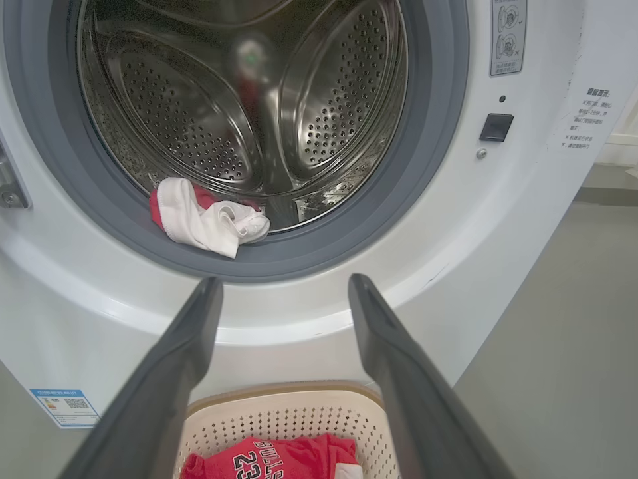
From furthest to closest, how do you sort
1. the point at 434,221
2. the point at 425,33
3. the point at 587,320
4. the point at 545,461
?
the point at 587,320
the point at 545,461
the point at 434,221
the point at 425,33

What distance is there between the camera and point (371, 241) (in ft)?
1.09

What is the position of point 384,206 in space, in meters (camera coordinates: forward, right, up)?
(0.311, 0.060, 0.030)

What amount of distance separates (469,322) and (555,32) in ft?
0.99

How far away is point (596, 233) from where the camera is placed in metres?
1.11

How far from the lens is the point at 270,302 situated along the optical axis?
1.199ft

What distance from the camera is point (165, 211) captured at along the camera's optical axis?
0.32m

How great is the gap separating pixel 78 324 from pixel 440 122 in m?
0.40

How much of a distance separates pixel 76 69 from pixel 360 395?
47.0 centimetres

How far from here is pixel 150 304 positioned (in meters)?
0.34

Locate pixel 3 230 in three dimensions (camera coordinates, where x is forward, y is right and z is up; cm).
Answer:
(25.4, -28.6, 0.8)

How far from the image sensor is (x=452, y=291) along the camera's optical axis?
36.6 cm

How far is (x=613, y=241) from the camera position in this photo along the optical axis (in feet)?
3.54

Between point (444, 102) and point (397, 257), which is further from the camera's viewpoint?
point (397, 257)

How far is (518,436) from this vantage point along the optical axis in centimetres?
55.0

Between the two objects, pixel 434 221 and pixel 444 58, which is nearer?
pixel 444 58

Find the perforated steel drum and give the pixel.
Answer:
(191,113)

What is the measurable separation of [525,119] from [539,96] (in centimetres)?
2.0
